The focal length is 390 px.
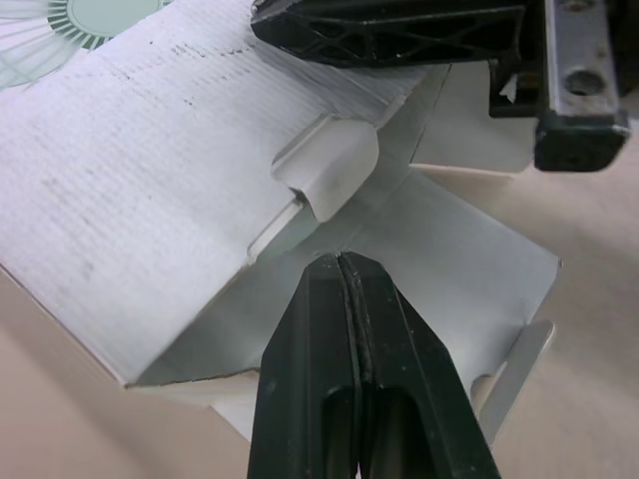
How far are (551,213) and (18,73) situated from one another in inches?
8.96

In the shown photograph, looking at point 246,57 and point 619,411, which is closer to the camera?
point 246,57

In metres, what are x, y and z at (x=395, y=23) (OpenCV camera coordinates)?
(0.019, -0.057, 0.103)

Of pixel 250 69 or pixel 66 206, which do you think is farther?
pixel 250 69

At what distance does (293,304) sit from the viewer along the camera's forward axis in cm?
7.6

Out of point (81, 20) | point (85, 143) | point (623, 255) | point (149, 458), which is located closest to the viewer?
point (85, 143)

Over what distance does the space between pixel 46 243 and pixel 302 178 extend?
64 mm

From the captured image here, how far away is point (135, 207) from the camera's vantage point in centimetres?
9.9

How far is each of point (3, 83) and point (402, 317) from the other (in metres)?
0.13

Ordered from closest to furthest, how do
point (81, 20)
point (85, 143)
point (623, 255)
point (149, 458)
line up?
point (85, 143)
point (81, 20)
point (149, 458)
point (623, 255)

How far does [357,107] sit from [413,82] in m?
0.02

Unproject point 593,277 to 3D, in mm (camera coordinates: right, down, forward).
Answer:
(129, 17, 187)

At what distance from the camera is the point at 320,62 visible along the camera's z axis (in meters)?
0.12

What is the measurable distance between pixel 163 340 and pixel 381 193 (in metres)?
0.14

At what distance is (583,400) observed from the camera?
0.16 m

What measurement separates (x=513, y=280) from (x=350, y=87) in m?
0.12

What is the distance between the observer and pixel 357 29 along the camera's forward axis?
0.350 ft

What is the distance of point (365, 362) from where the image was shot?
6.1 centimetres

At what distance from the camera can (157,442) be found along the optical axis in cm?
15.3

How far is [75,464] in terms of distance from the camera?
0.15m

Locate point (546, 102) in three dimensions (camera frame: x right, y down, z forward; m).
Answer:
(0.045, -0.028, 0.078)

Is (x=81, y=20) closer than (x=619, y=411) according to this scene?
Yes

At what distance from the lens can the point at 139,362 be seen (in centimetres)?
8.3
